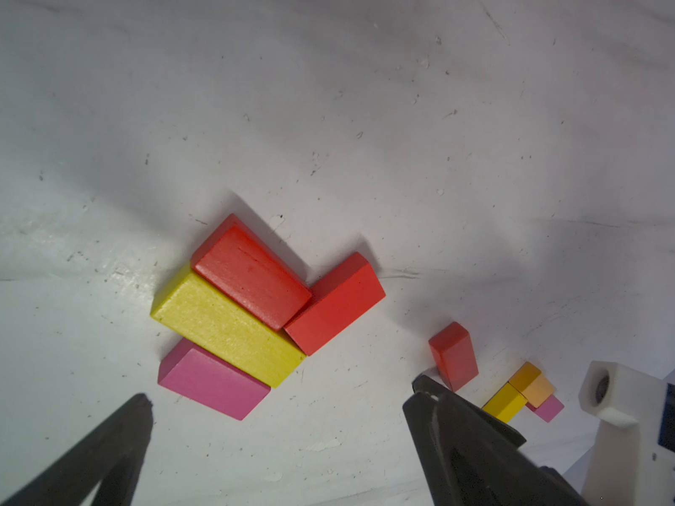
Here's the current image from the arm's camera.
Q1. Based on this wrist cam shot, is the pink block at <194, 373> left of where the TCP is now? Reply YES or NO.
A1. YES

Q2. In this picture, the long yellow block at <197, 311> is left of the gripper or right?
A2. left

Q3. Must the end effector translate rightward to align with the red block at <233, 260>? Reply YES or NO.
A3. NO

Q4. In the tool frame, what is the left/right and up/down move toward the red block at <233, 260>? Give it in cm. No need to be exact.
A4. 3cm left; 2cm up

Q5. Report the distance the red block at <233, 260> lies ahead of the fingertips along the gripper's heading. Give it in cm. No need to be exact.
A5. 6cm

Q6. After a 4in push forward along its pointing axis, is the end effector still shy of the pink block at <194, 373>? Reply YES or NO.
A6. NO

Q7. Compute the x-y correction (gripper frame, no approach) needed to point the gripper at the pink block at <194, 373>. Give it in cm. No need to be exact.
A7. 5cm left; 4cm down

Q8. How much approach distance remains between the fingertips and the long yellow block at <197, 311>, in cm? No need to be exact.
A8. 5cm

